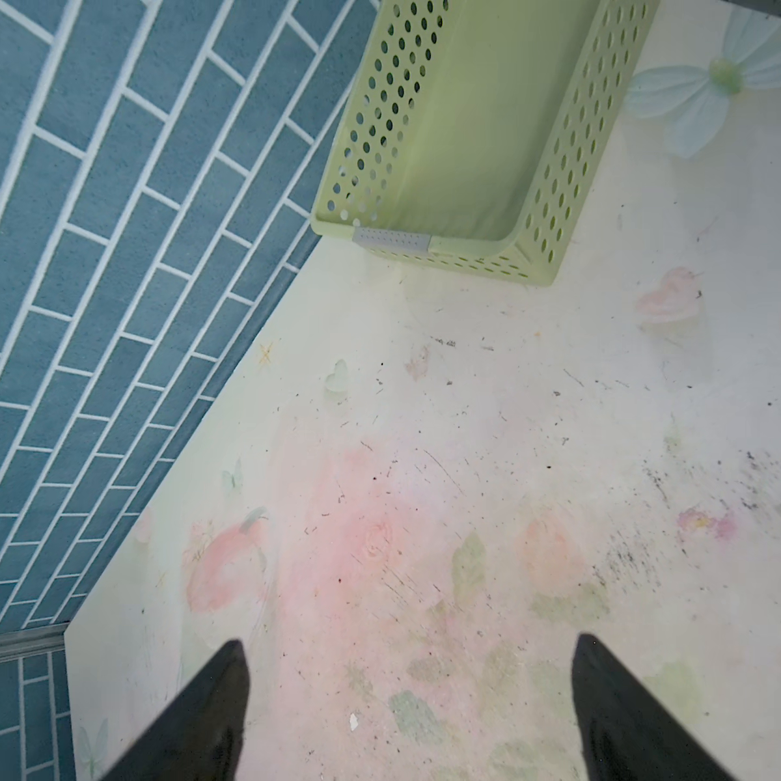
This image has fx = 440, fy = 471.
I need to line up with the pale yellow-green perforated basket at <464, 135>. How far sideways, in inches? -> 2 inches to the right.
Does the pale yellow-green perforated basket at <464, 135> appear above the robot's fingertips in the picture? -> Yes.
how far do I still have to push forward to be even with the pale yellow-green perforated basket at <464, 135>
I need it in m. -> 0.40 meters.
